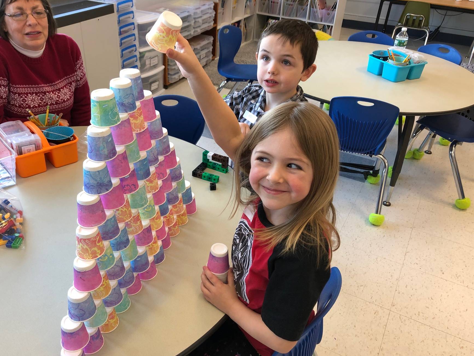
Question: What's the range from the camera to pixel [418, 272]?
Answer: Pixel [418, 272] sits about 186.3 cm away.

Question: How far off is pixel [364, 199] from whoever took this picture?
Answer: 222.2 cm.

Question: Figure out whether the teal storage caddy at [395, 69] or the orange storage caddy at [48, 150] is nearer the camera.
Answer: The orange storage caddy is nearer the lens.

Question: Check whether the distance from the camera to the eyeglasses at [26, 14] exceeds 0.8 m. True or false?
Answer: True.

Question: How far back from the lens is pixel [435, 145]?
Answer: I'd say 267.4 cm.

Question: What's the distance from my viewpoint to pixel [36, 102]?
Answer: It's 165.8 cm away.

